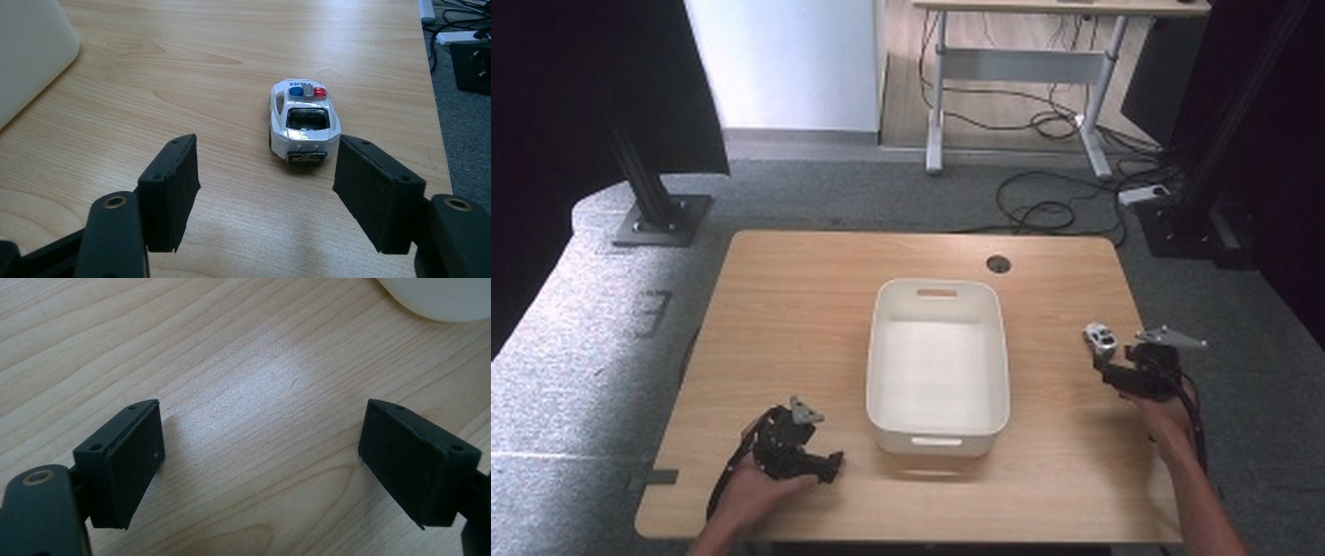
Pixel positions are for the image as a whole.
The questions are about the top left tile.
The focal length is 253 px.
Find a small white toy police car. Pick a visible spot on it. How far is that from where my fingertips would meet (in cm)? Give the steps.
Where the fingertips would meet: at (264, 153), depth ~ 11.2 cm
Small white toy police car: at (302, 118), depth ~ 14.1 cm
Forward = object depth - fingertip depth = 14.1 - 11.2 = 2.9 cm
Right of the fingertips ~ 2.4 cm
Down from the fingertips ~ -1.8 cm
Straight-line distance = sqrt(forward**2 + right**2 + down**2) = sqrt(2.9**2 + 2.4**2 + (-1.8)**2) = 4.2 cm
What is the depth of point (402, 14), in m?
0.248
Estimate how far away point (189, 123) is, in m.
0.180
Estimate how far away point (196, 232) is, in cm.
13.7
